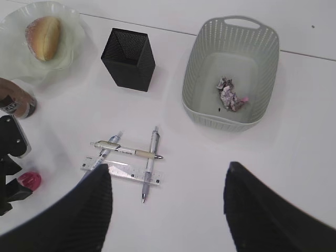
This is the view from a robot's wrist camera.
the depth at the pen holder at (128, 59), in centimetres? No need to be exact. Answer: 58 centimetres
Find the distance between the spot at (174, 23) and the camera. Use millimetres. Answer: 625 millimetres
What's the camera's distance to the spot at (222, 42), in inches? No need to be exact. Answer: 22 inches
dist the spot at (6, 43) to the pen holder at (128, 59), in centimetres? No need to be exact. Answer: 29 centimetres
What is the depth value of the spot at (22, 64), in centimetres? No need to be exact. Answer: 61 centimetres
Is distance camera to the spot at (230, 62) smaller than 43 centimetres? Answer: No
